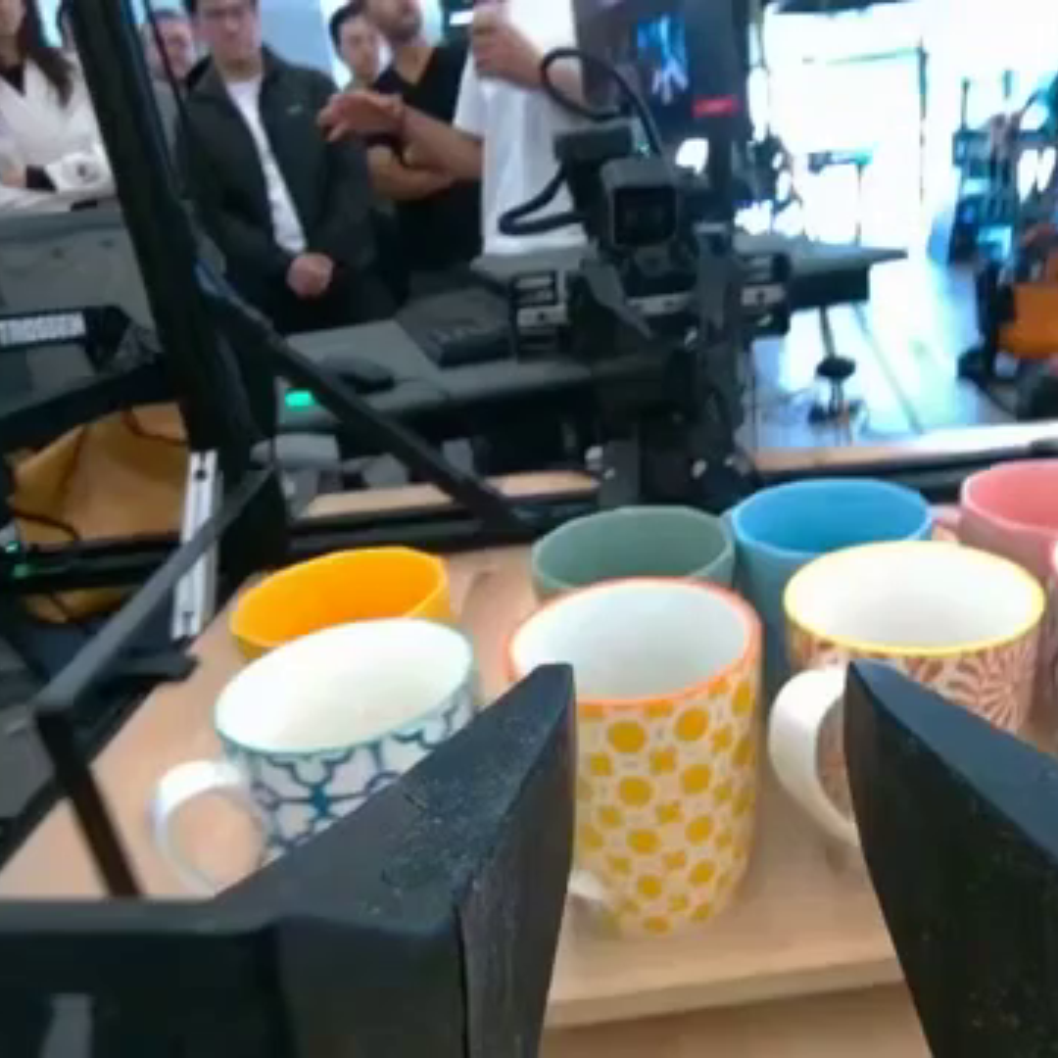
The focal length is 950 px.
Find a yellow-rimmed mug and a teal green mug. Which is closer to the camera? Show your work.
Yellow-rimmed mug: pixel (653, 642), depth ≈ 35.8 cm
Teal green mug: pixel (633, 542), depth ≈ 45.5 cm
Compare the depths: 35.8 < 45.5
Closer: yellow-rimmed mug
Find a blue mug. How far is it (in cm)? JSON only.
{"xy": [803, 518], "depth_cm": 46.6}
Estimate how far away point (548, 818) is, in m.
0.085
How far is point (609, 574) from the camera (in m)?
0.454
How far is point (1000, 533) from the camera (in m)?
0.405
